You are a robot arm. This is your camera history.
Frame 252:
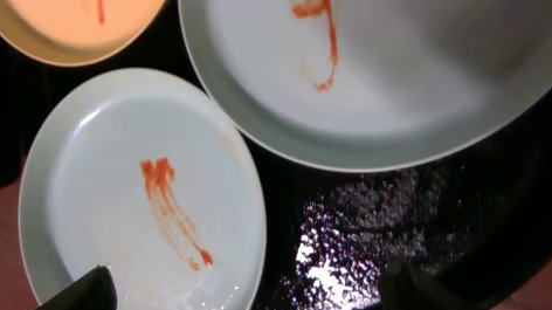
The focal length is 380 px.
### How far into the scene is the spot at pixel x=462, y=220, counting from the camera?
7.1 inches

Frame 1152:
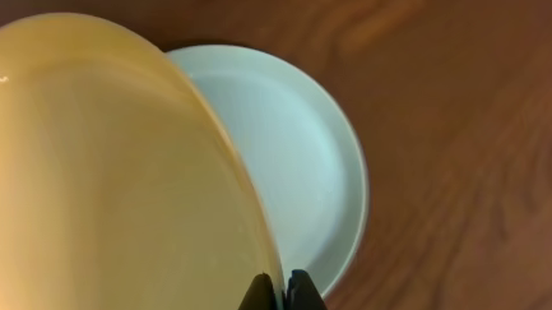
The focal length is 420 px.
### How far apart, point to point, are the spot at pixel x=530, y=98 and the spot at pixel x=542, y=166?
2.2 inches

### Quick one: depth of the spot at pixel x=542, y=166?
12.5 inches

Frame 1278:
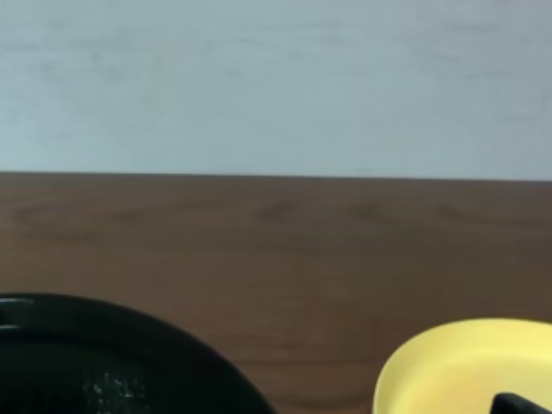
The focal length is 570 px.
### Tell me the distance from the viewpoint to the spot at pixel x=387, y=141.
24.1 inches

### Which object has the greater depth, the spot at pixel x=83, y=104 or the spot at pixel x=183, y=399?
the spot at pixel x=83, y=104

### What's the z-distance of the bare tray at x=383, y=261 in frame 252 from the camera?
7.7 inches

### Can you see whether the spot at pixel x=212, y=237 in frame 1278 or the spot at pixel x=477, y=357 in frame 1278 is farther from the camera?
the spot at pixel x=212, y=237 in frame 1278

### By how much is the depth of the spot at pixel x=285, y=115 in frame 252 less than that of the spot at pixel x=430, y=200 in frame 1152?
3.6 inches

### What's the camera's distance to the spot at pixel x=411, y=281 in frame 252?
3.3 inches

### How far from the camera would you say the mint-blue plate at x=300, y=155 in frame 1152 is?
11.3 inches

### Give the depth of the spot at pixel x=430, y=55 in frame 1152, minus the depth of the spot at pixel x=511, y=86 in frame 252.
6.8 inches

